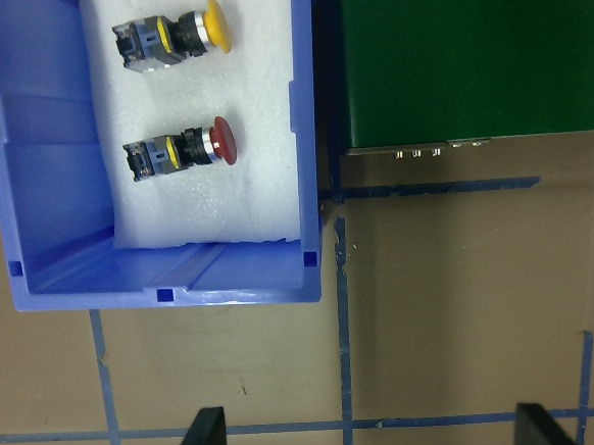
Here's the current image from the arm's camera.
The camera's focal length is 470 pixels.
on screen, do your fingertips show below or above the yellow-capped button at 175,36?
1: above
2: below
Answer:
2
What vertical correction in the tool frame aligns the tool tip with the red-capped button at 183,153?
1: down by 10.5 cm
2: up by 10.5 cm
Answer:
2
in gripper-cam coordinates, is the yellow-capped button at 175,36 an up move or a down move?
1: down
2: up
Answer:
2
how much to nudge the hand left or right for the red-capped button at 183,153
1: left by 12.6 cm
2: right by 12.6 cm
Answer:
1
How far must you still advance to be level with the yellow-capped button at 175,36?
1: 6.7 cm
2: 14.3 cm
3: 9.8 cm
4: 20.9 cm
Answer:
4
